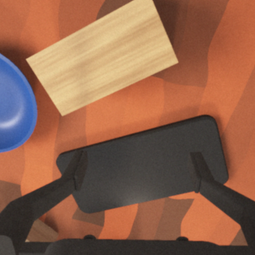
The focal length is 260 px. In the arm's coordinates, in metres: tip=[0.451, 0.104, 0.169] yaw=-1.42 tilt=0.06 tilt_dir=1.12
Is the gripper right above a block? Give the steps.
Block: at (104, 56)
Where the gripper would land: (142, 114)
Offset right in the picture ~ -0.021 m
Offset up in the picture ~ 0.060 m
Picture right, in the arm's axes = (cos(yaw), sin(yaw)) = (cos(-1.42), sin(-1.42)) = (0.150, -0.989)
Picture up, in the arm's axes = (-sin(yaw), cos(yaw)) = (0.989, 0.150)
Move = offset right * picture right + offset up * picture up = -0.021 * (0.150, -0.989) + 0.060 * (0.989, 0.150) = (0.056, 0.030) m
Goal = tip + move = (0.451, 0.104) + (0.056, 0.030) = (0.507, 0.134) m
Distance to move = sqrt(0.056**2 + 0.030**2) = 0.064 m
Lined up (within 0.02 m)? 0.064 >= 0.02, so no
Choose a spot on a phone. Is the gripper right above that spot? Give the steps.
Phone: at (147, 164)
Where the gripper would land: (142, 114)
Offset right in the picture ~ 0.006 m
Offset up in the picture ~ -0.046 m
Picture right, in the arm's axes = (cos(yaw), sin(yaw)) = (cos(-1.42), sin(-1.42)) = (0.150, -0.989)
Picture up, in the arm's axes = (-sin(yaw), cos(yaw)) = (0.989, 0.150)
Move = offset right * picture right + offset up * picture up = 0.006 * (0.150, -0.989) + (-0.046) * (0.989, 0.150) = (-0.045, -0.013) m
Goal = tip + move = (0.451, 0.104) + (-0.045, -0.013) = (0.406, 0.091) m
Distance to move = sqrt((-0.045)**2 + (-0.013)**2) = 0.047 m
Lined up (within 0.02 m)? 0.047 >= 0.02, so no
